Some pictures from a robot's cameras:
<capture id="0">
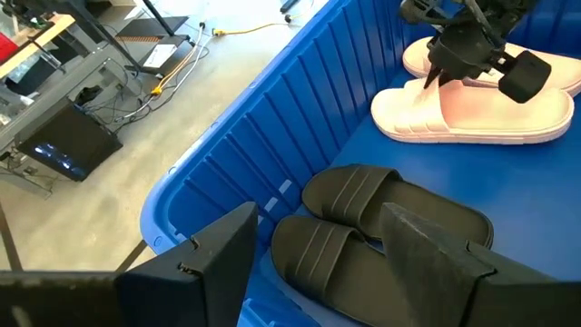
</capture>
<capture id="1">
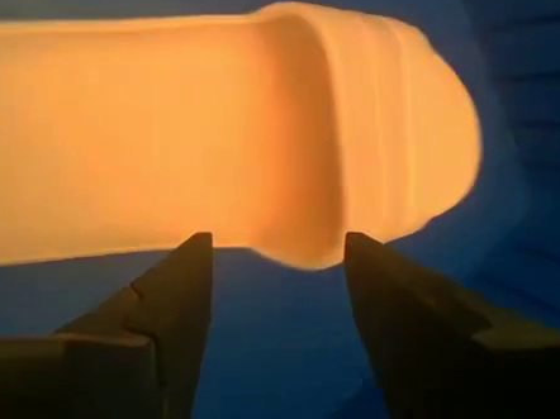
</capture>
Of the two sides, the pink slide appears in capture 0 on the right.
